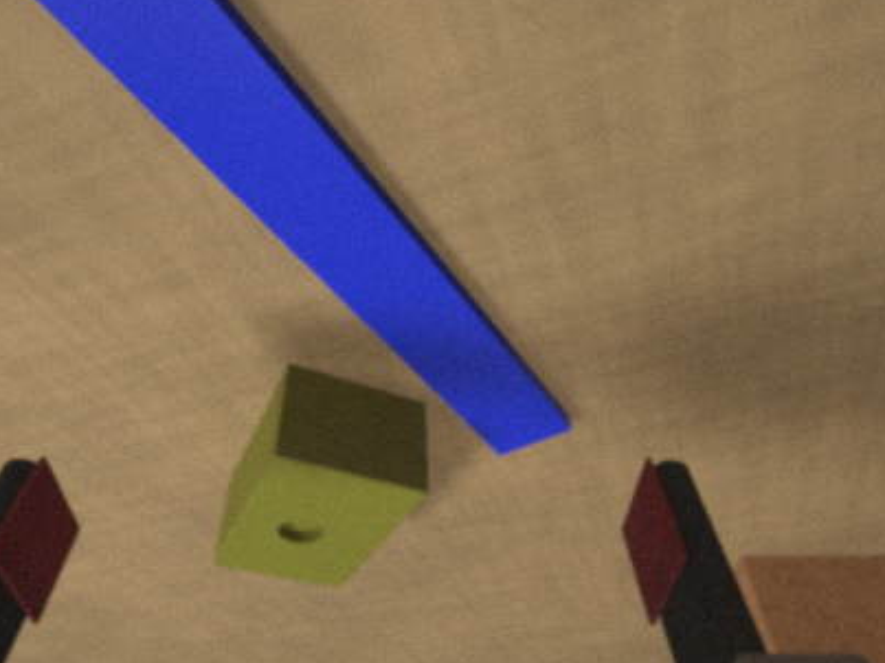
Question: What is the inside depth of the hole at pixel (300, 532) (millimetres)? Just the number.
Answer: 4

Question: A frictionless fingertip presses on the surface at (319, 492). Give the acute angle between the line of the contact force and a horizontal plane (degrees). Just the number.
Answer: 90

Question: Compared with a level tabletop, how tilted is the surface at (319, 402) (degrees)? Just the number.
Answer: 90

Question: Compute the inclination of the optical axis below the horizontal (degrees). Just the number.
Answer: 45

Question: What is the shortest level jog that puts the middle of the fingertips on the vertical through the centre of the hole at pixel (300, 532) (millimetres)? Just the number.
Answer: 56

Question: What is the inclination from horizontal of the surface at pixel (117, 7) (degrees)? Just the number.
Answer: 0

